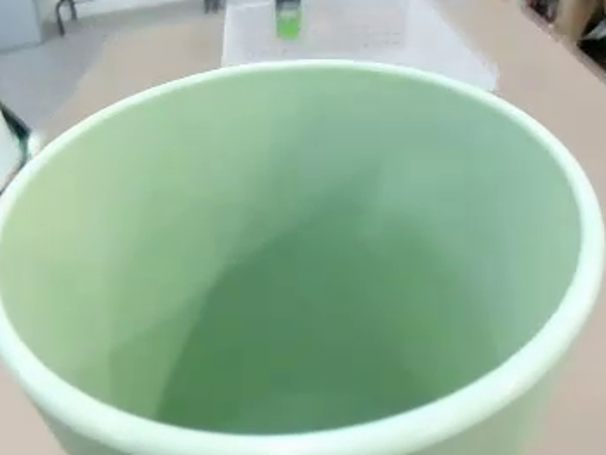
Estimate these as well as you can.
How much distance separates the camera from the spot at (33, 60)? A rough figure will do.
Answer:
328 cm
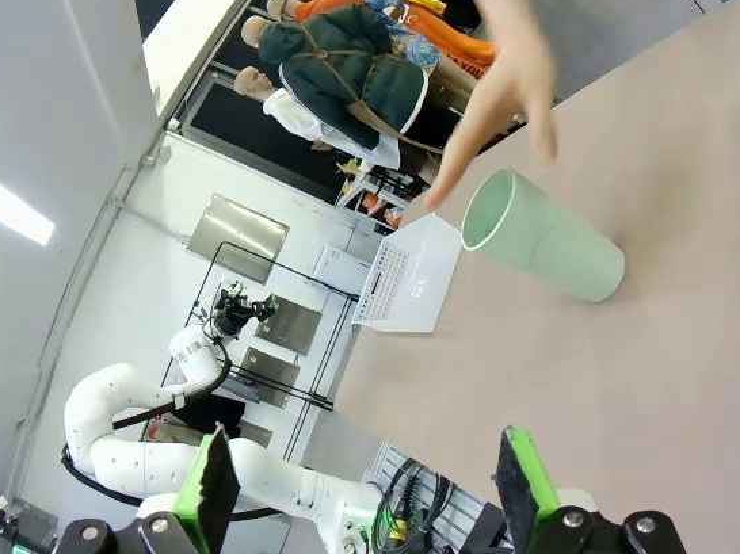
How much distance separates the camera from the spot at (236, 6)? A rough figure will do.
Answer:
427 cm
